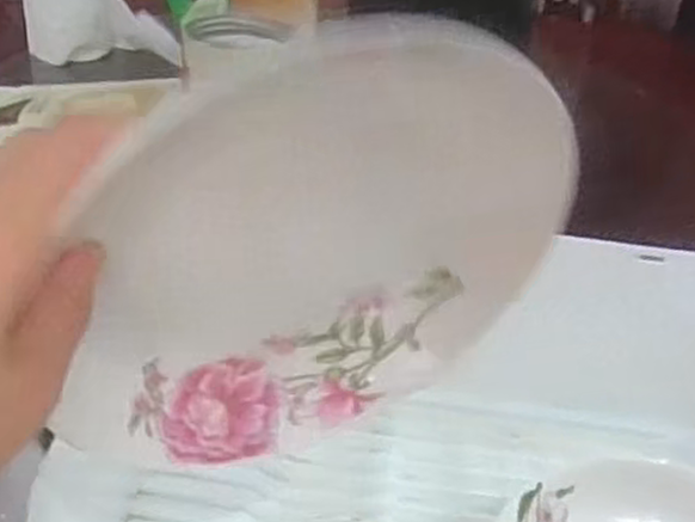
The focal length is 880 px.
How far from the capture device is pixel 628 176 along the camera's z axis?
141.6 centimetres

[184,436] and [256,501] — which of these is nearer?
[184,436]

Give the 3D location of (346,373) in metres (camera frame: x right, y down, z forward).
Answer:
(-0.001, 0.048, 0.376)

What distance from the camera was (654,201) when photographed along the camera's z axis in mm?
1386

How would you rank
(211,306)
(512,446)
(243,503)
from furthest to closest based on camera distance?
(512,446) > (243,503) > (211,306)

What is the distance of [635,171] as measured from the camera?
1403mm

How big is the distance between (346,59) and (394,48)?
1.4cm

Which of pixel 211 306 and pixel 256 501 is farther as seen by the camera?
pixel 256 501

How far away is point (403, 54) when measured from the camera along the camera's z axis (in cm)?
25.9

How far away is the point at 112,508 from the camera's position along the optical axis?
0.455 metres

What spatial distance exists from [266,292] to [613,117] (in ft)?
3.876

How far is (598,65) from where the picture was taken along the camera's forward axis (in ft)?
4.719

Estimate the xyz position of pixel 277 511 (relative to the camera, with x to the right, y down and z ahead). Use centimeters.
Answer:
(-3.8, 13.7, 47.5)

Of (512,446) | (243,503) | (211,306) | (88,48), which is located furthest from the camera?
(88,48)

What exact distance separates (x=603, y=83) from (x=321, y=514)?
1104 millimetres

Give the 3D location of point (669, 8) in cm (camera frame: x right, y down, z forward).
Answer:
(49.6, -38.8, 142.4)

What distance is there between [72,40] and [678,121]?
0.870 metres

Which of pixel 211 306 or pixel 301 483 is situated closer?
pixel 211 306

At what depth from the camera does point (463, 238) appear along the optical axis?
0.343 m

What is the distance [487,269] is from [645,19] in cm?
121.8

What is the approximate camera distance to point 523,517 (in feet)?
1.398

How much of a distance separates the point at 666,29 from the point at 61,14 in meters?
0.937

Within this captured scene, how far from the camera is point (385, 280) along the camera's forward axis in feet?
1.176
